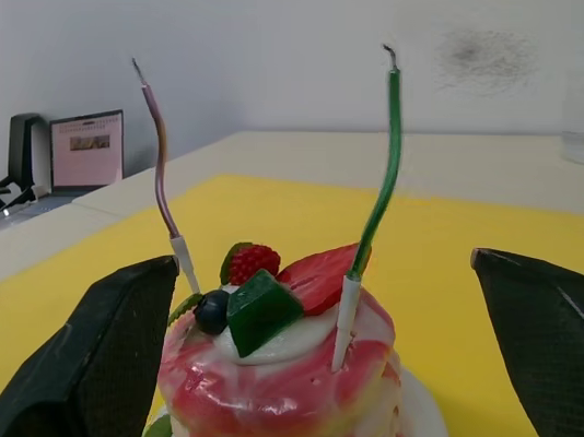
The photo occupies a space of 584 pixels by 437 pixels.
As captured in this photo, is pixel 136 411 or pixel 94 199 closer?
pixel 136 411

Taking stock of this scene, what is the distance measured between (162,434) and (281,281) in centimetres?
8.9

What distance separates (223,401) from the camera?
0.122m

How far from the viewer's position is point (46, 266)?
40.9cm

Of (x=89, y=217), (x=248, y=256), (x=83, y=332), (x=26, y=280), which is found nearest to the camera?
(x=83, y=332)

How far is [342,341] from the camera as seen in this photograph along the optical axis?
0.414ft

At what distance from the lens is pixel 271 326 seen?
0.426ft

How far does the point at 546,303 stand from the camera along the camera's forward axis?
0.074 meters

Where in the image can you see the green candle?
[393,153]

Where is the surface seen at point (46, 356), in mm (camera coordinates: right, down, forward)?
(-35, 20, 61)

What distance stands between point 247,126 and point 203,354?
820mm

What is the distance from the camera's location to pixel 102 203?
23.98 inches

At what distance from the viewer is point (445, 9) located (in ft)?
1.895

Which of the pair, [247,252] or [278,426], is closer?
[278,426]

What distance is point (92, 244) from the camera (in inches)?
17.18

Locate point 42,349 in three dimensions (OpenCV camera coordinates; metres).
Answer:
(-0.037, 0.019, 0.063)

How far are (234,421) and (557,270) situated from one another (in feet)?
0.299

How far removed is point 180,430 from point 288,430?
0.043 meters
